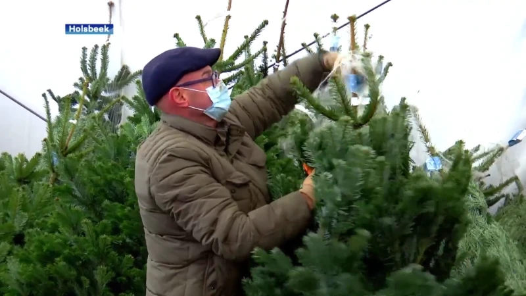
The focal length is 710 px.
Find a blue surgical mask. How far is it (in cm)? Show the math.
Location: (216, 101)
Opposite edges: (214, 120), (217, 83)
Apparent size = sqrt((217 - 214)**2 + (120 - 83)**2) = 37 px
Actual size ~ 11.8 cm
Depth = focal length * actual size / apparent size = 710 * 11.8 / 37 = 226.4 cm
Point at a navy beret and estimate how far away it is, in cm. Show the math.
Location: (174, 69)
Opposite edges: (143, 87), (217, 48)
Apparent size = sqrt((217 - 143)**2 + (87 - 48)**2) = 84 px
Actual size ~ 26.7 cm
Depth = focal length * actual size / apparent size = 710 * 26.7 / 84 = 225.7 cm
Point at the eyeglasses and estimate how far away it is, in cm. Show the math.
Location: (198, 81)
Opposite edges: (175, 86), (218, 77)
Apparent size = sqrt((218 - 175)**2 + (86 - 77)**2) = 44 px
Actual size ~ 14.5 cm
Depth = focal length * actual size / apparent size = 710 * 14.5 / 44 = 234.0 cm
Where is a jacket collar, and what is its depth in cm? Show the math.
Location: (209, 133)
Opposite edges: (160, 118), (240, 139)
Apparent size = sqrt((240 - 160)**2 + (139 - 118)**2) = 83 px
Actual size ~ 26.2 cm
Depth = focal length * actual size / apparent size = 710 * 26.2 / 83 = 224.1 cm
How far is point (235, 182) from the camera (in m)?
2.186
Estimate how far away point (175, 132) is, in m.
2.221
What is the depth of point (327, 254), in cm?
167.1
